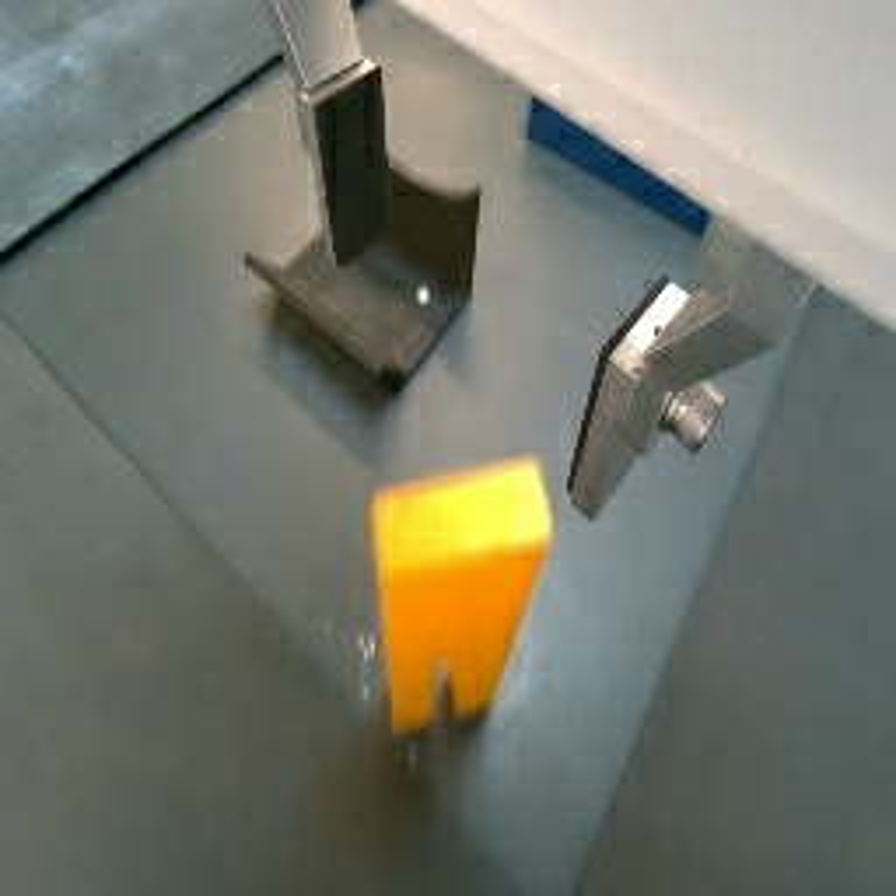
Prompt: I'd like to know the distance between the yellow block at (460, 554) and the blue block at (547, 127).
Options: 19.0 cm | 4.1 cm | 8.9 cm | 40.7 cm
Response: 40.7 cm

